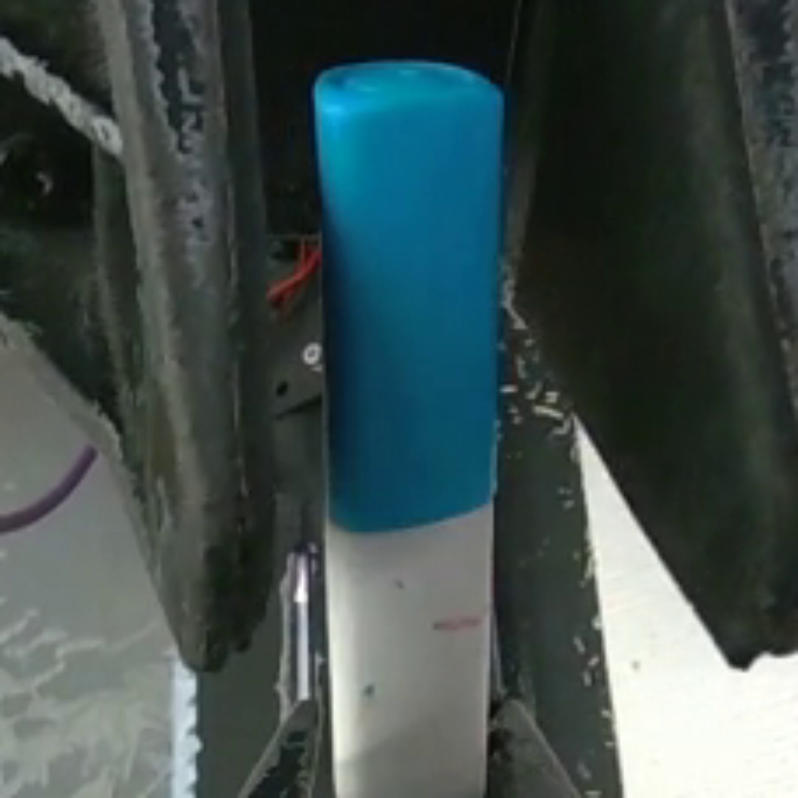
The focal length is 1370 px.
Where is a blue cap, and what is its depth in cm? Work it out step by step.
Pixel: (407, 131)
Edges: (409, 64), (409, 526)
Size in the image = 526 - 64 = 462 px
Physical size ≈ 3.0 cm
Depth = focal length * physical size / size in the image = 1370 * 3.0 / 462 = 8.9 cm
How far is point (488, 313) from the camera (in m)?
0.089
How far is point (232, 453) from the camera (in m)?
0.077
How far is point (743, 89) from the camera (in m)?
0.091
